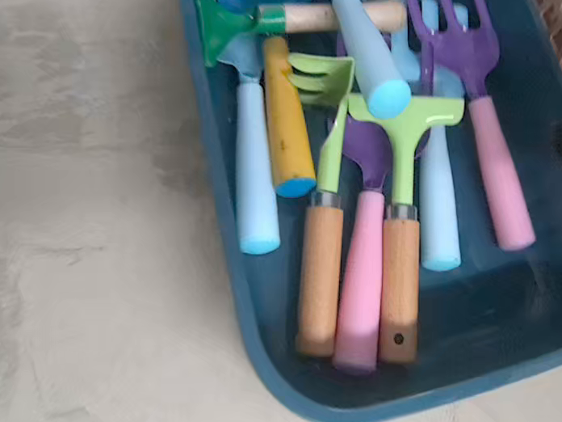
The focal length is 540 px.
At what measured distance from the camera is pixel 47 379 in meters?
0.294

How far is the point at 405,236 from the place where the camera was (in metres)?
0.323

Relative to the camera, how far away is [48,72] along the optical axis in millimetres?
347

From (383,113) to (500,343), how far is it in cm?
15.7

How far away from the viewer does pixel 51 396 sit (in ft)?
0.959

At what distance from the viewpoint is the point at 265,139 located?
334 millimetres

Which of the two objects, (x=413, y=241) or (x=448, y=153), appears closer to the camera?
(x=413, y=241)

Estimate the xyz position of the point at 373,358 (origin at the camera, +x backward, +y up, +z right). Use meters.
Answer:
(-0.306, -0.077, 0.054)

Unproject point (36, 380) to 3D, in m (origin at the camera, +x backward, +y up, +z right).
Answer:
(-0.293, -0.078, -0.119)

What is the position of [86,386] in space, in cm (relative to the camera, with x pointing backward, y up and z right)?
(-29.7, -8.2, -9.6)

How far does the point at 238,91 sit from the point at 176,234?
93mm

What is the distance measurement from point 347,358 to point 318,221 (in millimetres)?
74

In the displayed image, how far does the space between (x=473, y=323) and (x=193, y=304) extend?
17.6cm

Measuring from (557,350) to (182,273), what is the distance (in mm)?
214

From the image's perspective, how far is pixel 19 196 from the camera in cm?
32.1

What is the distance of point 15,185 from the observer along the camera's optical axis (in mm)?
322

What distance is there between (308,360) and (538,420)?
0.520ft

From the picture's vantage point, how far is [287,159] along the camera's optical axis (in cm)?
32.3

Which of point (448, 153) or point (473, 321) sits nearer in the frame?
point (473, 321)

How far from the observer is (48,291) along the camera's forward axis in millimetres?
308
